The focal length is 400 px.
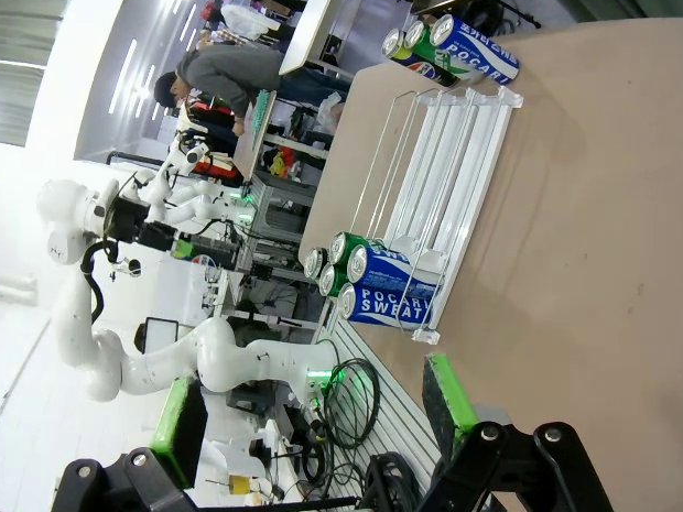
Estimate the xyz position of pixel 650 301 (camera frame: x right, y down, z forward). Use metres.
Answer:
(0.290, 0.040, 0.294)

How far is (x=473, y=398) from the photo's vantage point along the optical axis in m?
0.476

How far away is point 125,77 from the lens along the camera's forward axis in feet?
14.088

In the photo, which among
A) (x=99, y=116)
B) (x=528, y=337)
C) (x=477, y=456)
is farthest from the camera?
(x=99, y=116)

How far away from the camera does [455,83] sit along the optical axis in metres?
0.647

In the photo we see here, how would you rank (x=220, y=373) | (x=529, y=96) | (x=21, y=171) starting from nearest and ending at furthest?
1. (x=529, y=96)
2. (x=220, y=373)
3. (x=21, y=171)

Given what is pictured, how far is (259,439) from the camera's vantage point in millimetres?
1300

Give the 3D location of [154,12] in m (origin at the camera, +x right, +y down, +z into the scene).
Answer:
(-2.531, -3.329, 4.318)

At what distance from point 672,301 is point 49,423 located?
336.8 cm

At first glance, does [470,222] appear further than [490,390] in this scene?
Yes

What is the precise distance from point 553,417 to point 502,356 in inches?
4.18

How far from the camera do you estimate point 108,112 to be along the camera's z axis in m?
4.200

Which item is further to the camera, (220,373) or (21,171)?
(21,171)

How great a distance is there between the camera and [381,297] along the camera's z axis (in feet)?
1.769

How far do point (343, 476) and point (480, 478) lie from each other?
1030 mm

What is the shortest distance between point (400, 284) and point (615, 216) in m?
0.294

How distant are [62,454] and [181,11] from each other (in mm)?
5789

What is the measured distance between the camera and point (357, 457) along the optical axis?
92.9 cm

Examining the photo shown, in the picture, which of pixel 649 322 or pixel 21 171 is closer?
pixel 649 322

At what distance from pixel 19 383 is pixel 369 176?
3335 millimetres

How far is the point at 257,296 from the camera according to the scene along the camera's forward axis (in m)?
3.356

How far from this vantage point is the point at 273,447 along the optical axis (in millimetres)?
1245

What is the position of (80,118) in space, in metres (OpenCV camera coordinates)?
(-2.919, -1.564, 3.640)
